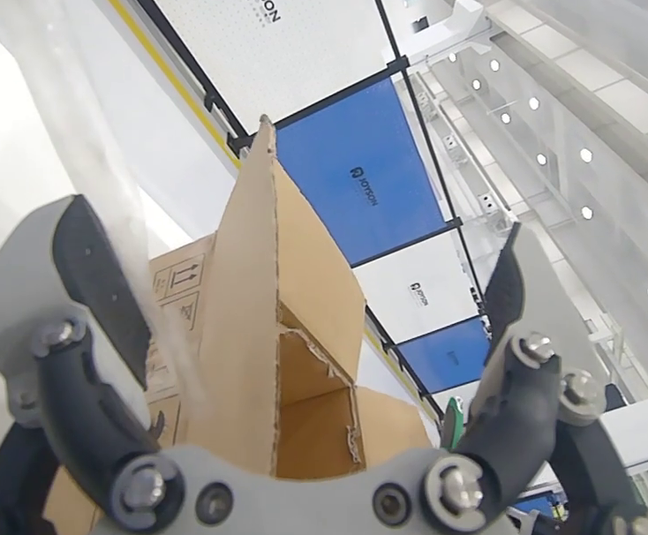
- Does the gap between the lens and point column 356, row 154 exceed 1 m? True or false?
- True.
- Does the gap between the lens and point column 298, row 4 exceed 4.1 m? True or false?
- False.
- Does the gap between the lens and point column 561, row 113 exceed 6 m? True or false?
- True.
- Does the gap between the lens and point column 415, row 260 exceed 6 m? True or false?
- False.
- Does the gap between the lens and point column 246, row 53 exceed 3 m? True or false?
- False.
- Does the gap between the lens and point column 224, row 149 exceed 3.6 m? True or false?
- False.
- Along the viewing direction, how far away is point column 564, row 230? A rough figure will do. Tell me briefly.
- It's 8.9 m away.
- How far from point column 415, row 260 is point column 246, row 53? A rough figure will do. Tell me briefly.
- I get 2.2 m.
